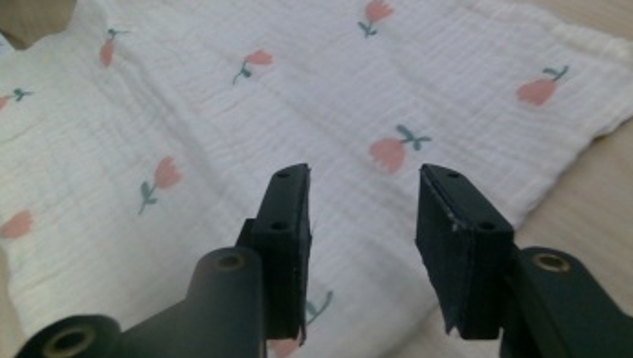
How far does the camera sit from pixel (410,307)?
13.5 cm
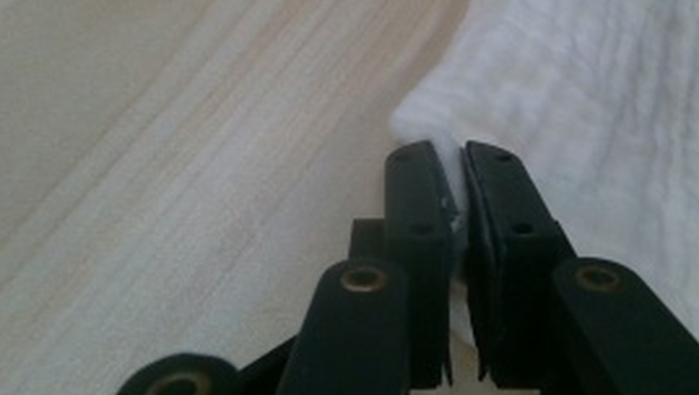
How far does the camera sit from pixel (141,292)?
10.9 cm
